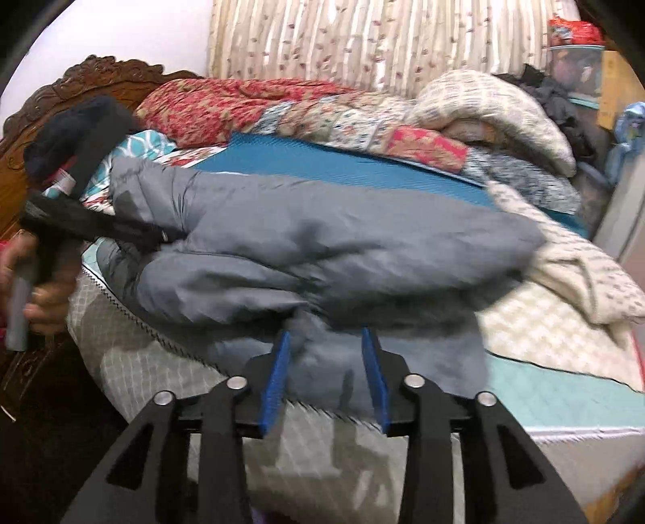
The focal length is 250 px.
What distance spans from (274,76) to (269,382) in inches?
60.95

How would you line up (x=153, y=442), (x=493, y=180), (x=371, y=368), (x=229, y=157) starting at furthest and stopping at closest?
(x=229, y=157), (x=493, y=180), (x=371, y=368), (x=153, y=442)

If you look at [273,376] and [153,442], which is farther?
[273,376]

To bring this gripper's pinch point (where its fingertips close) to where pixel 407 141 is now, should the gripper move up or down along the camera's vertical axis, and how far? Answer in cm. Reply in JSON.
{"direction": "up", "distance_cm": 41.8}

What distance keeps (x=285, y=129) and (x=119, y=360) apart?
0.776 meters

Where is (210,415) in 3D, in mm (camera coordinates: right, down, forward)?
(-34, 42, 60)

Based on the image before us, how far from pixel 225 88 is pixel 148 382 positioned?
1.240 metres

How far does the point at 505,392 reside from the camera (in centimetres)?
16.9

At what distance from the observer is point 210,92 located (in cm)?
80.8

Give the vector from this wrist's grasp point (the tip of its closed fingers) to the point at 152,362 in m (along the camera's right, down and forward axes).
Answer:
(-0.157, 0.044, 0.047)

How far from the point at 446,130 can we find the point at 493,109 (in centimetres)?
18.5

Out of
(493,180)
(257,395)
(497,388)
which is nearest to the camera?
(257,395)

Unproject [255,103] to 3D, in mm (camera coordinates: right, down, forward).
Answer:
(-258, -651, 753)

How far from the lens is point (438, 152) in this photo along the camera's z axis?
58.8cm

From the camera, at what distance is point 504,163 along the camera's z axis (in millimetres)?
544

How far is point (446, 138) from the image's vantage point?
60.5 cm

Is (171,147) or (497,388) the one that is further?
(171,147)

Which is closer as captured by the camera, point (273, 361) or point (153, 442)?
point (153, 442)

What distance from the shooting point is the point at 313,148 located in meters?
0.695

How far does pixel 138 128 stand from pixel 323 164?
91.6 cm

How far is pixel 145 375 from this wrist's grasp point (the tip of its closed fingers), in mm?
173

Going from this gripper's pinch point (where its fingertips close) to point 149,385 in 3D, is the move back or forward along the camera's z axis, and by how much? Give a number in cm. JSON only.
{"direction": "forward", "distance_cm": 3.0}

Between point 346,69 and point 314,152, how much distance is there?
76.7cm

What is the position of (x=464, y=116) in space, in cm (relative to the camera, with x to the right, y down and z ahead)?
(42.0, -47.2, 53.8)

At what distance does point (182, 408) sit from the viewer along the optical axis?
6.4 cm

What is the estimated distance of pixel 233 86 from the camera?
86.9 centimetres

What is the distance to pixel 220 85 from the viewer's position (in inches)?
33.72
